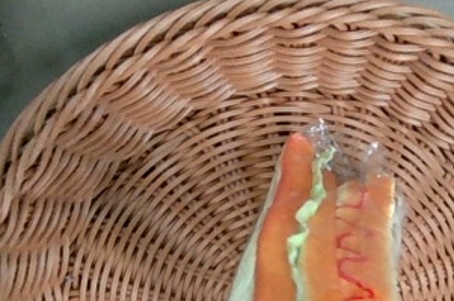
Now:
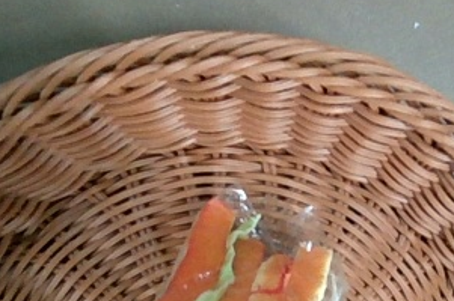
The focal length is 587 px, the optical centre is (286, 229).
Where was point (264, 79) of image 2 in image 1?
[347, 28]
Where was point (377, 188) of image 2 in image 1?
[429, 131]
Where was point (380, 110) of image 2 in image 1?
[441, 58]
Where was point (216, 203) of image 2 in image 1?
[299, 137]
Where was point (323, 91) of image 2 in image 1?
[395, 40]
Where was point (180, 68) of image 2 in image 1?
[280, 17]
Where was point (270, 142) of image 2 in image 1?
[340, 87]
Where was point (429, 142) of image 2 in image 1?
out of view
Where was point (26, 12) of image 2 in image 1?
out of view
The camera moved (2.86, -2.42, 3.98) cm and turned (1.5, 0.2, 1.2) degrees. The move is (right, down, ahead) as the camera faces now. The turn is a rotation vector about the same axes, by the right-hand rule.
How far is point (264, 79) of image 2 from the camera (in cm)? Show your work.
Same point in image 1: (347, 28)
Lens distortion: small
With the camera's turn undone = (347, 28) rotated by (-1.5, -0.2, -1.2) degrees = (340, 44)
Disparity in x = 340 - 264 = 76 px
Pixels from centre = 340 - 286 = 54 px
Depth = (focal length × move right - pixels from centre × move ahead) / disparity = (587 × 2.86 - 54 × 3.98) / 76 = (1678.82 - 214.92) / 76 = 1463.9 / 76 = 19.3 cm
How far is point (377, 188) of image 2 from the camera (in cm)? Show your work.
Same point in image 1: (429, 131)
Lens distortion: small
With the camera's turn undone = (429, 131) rotated by (-1.5, -0.2, -1.2) degrees = (424, 144)
Disparity in x = 424 - 377 = 47 px
Pixels from centre = 424 - 286 = 138 px
Depth = (focal length × move right - pixels from centre × move ahead) / disparity = (587 × 2.86 - 138 × 3.98) / 47 = (1678.82 - 549.24) / 47 = 1129.58 / 47 = 24.0 cm
